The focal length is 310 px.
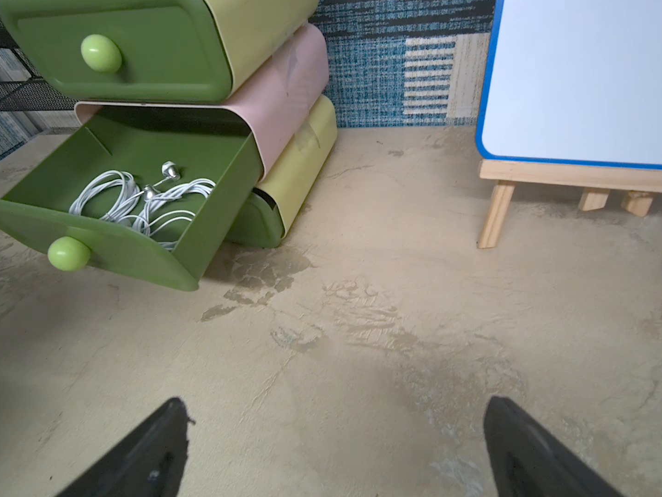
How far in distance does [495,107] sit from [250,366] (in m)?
0.288

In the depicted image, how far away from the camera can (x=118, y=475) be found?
0.068 metres

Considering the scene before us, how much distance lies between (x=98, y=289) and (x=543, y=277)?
1.507 ft

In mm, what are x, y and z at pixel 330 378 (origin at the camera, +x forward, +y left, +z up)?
(254, 1, -97)

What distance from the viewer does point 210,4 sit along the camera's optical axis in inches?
7.97

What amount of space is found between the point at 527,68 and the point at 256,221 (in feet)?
0.870

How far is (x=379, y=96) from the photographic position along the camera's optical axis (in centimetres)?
50.2

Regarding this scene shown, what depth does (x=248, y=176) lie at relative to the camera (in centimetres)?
27.3

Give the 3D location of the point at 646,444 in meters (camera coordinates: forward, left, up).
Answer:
(0.199, -0.203, -0.118)

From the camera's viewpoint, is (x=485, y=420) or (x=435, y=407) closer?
(x=485, y=420)

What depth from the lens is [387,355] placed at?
25.8 cm

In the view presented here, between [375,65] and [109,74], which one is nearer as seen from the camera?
[109,74]

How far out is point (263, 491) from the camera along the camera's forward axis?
212mm

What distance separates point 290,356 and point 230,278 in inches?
4.41

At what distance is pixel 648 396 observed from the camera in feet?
0.704

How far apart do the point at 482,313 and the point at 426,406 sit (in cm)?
9.2

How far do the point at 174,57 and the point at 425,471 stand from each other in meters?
0.322

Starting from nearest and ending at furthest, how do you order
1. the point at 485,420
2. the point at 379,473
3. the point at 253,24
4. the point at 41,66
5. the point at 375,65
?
the point at 485,420, the point at 379,473, the point at 253,24, the point at 41,66, the point at 375,65

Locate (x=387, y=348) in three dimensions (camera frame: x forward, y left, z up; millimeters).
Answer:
(262, -48, -78)

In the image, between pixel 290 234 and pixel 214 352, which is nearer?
pixel 214 352

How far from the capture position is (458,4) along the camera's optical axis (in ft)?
1.327

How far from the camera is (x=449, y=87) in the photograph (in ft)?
1.550

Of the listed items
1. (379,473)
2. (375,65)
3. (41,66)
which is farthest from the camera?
(375,65)
